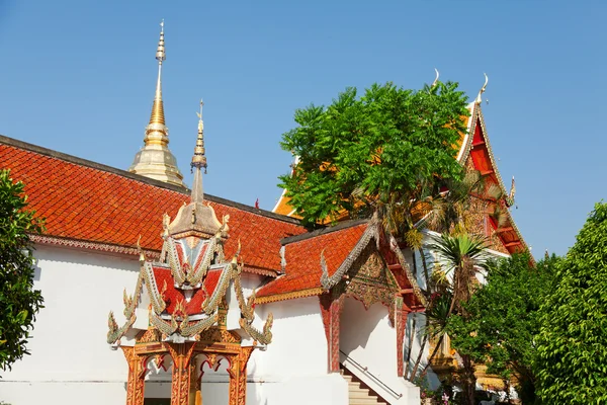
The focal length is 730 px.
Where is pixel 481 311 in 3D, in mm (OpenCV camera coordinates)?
(4165, 2551, 17047)

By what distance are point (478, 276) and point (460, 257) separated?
7305 mm

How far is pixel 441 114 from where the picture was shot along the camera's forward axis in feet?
62.0

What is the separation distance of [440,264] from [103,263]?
31.5 feet

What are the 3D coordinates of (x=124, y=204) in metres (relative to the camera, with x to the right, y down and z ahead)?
(-3.94, 0.03, 16.05)

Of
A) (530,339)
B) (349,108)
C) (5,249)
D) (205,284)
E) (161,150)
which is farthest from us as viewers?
(161,150)

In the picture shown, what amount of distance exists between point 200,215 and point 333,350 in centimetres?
434

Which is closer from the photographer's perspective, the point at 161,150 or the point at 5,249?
the point at 5,249

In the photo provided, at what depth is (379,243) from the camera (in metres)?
16.2

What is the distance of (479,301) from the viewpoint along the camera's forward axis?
56.3 feet

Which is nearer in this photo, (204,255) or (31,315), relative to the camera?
(31,315)

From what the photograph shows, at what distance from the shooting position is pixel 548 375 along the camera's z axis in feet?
40.3

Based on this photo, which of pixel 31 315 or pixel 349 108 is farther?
pixel 349 108

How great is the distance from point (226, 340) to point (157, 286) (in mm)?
1371

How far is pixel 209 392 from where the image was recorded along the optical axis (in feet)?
49.3

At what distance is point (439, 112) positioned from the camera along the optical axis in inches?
745

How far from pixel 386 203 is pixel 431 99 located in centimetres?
306

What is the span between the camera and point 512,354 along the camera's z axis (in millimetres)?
16281

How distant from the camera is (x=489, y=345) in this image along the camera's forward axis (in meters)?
17.0

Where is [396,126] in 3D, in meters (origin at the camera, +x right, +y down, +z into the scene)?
(2.39, -1.97, 18.78)

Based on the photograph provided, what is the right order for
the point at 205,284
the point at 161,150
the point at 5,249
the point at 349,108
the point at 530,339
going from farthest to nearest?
the point at 161,150
the point at 349,108
the point at 530,339
the point at 205,284
the point at 5,249

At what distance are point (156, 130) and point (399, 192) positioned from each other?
49.6ft

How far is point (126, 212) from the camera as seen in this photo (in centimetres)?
1577
